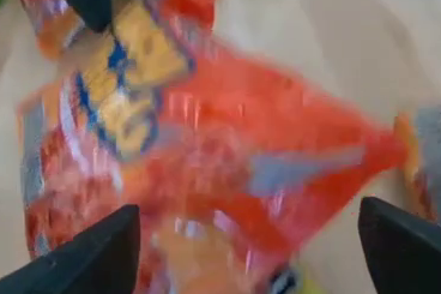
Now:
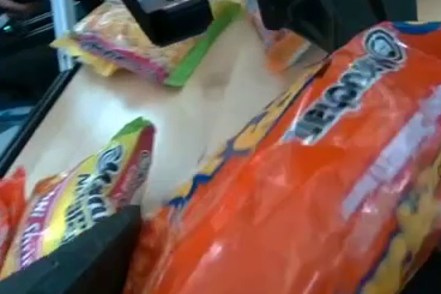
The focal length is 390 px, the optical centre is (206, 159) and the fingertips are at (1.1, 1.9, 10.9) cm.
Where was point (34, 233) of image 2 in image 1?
out of view
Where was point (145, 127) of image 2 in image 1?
out of view
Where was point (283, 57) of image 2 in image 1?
[57, 39]
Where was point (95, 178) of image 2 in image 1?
out of view
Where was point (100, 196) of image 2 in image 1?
out of view
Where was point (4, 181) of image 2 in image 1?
out of view
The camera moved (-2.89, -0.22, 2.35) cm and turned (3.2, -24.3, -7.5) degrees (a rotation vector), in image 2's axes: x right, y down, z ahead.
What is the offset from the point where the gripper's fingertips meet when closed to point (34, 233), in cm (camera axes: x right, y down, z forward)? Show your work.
Match in image 1: out of view, so can't triangulate
Depth: about 21.7 cm
Right of the camera = (x - centre x) * depth / focal length = (34 - 206) * 21.7 / 390 = -9.6 cm
Down from the camera = (y - centre y) * depth / focal length = (233 - 159) * 21.7 / 390 = 4.1 cm
Offset = (right, down, depth) - fingertips = (-9.6, 4.1, 21.7) - (1.1, 1.9, 10.9) = (-10.7, 2.2, 10.8) cm
Between the fingers? no
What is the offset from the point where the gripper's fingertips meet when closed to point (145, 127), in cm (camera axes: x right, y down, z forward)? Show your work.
Match in image 1: out of view, so can't triangulate
Depth: about 24.2 cm
Right of the camera = (x - centre x) * depth / focal length = (145 - 206) * 24.2 / 390 = -3.8 cm
Down from the camera = (y - centre y) * depth / focal length = (127 - 159) * 24.2 / 390 = -2.0 cm
Offset = (right, down, depth) - fingertips = (-3.8, -2.0, 24.2) - (1.1, 1.9, 10.9) = (-4.9, -3.9, 13.3) cm
Between the fingers? no
